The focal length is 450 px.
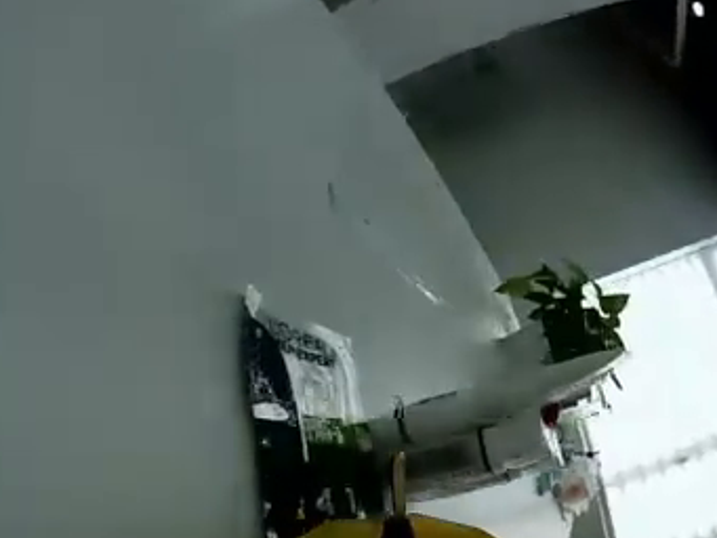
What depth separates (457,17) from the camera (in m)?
2.322

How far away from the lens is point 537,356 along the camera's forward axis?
1.055 metres

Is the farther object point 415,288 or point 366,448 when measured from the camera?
point 415,288

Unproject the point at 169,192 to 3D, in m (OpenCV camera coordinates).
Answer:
(-0.101, -0.042, 0.221)

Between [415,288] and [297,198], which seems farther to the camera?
[415,288]

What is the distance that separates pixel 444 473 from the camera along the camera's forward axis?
0.814 ft

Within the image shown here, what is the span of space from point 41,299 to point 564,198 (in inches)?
111.16

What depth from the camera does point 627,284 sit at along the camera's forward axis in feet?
7.417

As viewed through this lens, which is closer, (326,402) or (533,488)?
(326,402)

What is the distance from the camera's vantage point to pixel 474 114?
3020mm

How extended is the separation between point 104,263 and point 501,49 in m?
3.671

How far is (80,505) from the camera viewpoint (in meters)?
0.112

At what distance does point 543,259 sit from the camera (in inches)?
97.77

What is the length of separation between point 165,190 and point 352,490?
0.199m

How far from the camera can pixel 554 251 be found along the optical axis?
2469 mm

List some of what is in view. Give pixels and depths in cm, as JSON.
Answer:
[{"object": "dark packets", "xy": [299, 389], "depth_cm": 24.3}, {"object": "potted plant", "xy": [562, 309], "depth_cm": 105.3}]

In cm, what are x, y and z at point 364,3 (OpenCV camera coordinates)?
(0.7, -150.8, 219.2)

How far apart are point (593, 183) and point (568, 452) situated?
6.583 feet
